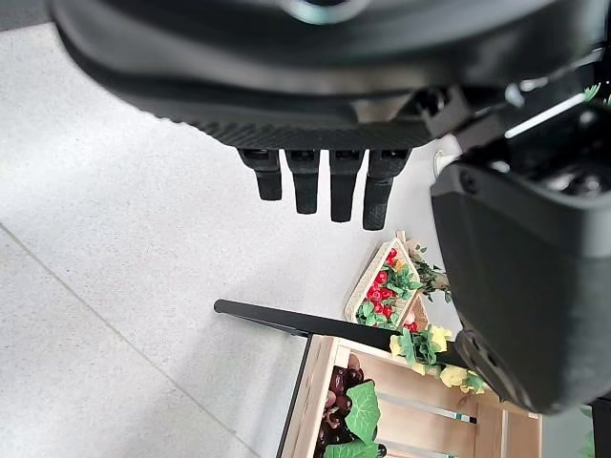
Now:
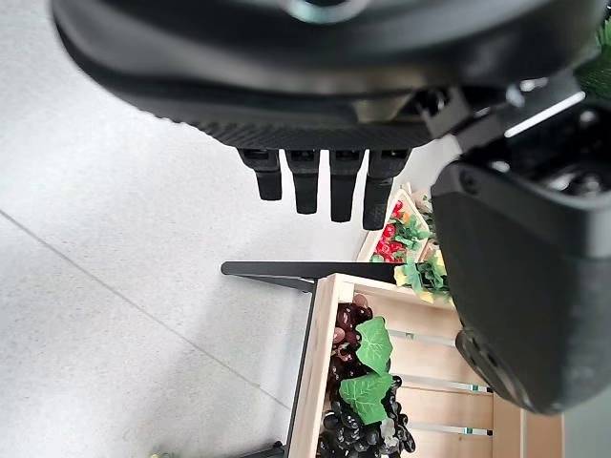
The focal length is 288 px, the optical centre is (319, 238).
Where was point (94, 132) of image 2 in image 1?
[115, 166]
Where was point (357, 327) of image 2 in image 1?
[348, 392]
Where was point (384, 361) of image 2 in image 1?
[371, 429]
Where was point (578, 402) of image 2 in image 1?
on the gripper
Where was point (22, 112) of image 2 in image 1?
[50, 142]
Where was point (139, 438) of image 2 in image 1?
out of view
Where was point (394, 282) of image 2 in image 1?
[389, 351]
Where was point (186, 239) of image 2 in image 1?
[185, 274]
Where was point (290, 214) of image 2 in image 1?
[288, 255]
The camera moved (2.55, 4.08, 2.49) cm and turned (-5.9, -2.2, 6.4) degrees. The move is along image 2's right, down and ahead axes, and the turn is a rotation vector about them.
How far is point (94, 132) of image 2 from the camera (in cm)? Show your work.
Match in image 1: (115, 166)
Lens distortion: small
With the camera's turn undone = (115, 166) rotated by (5.9, 2.2, -6.4) degrees = (118, 159)
Disparity in y = 159 − 132 = 27 px
Pixels from centre = 159 − 238 = -79 px
Depth = (focal length × move down − pixels from centre × move ahead) ÷ disparity = (288 × 4.08 − (-79) × 2.49) ÷ 27 = (1175.04 − (-196.71)) ÷ 27 = 1371.75 ÷ 27 = 50.8 cm
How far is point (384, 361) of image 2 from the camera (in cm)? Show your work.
Match in image 1: (371, 429)
Lens distortion: small
With the camera's turn undone = (371, 429) rotated by (5.9, 2.2, -6.4) degrees = (397, 383)
Disparity in y = 383 − 361 = 22 px
Pixels from centre = 383 − 238 = 145 px
Depth = (focal length × move down − pixels from centre × move ahead) ÷ disparity = (288 × 4.08 − 145 × 2.49) ÷ 22 = (1175.04 − 361.05) ÷ 22 = 813.99 ÷ 22 = 37.0 cm
